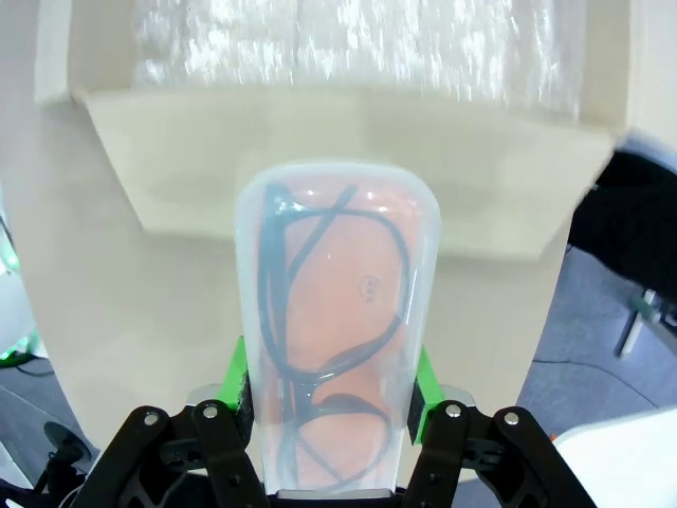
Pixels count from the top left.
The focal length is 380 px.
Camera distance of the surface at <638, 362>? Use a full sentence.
The z-distance from the camera to the surface at <638, 362> is 1224 mm.

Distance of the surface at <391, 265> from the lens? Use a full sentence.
From the viewpoint of this photo, the surface at <391, 265> is 108 mm away.

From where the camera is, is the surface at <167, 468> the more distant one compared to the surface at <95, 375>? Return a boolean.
false

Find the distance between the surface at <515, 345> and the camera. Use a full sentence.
Along the camera's viewing axis, the surface at <515, 345> is 367 mm out.

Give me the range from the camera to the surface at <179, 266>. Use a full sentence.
Looking through the camera, the surface at <179, 266> is about 341 mm away.

